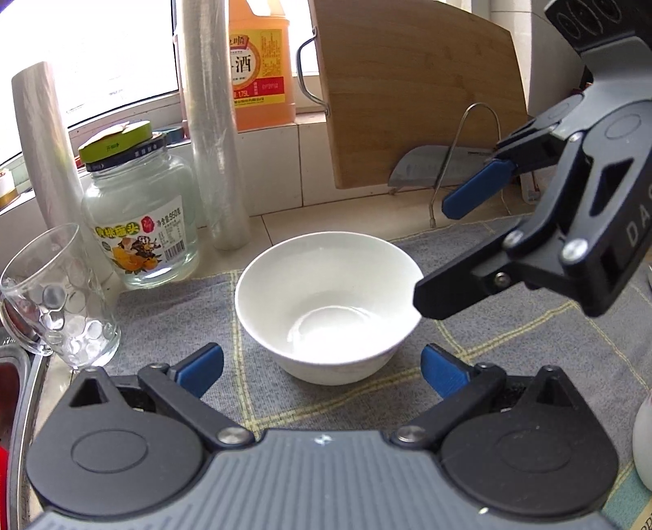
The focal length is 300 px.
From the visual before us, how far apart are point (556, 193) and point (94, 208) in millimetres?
292

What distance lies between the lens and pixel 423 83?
0.286m

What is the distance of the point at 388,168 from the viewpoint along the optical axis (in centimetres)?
30.0

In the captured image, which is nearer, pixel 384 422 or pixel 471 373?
pixel 471 373

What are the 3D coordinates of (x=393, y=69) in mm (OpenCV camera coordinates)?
(77, -219, 270)

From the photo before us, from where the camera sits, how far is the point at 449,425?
62 millimetres

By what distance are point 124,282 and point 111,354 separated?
0.084 m

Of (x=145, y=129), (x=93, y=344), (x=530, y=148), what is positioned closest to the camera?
(x=530, y=148)

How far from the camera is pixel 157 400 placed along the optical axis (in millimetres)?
76

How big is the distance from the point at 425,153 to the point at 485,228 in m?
0.119

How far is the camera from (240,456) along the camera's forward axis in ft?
0.159

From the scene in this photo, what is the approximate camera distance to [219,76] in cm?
21.7

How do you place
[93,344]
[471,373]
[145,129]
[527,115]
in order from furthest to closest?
[527,115]
[145,129]
[93,344]
[471,373]

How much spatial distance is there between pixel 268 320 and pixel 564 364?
22.5cm

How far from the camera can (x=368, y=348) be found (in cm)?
19.5

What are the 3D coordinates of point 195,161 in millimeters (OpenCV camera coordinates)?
(-121, -105, 258)

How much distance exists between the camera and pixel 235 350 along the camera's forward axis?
0.655ft

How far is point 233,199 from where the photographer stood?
0.290 meters

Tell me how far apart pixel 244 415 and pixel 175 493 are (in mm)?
136

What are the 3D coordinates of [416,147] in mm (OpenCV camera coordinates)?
(100, -133, 296)

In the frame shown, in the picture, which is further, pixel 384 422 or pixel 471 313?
pixel 471 313

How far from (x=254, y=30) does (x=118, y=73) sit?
10.60 inches

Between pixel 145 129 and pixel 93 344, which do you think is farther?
pixel 145 129
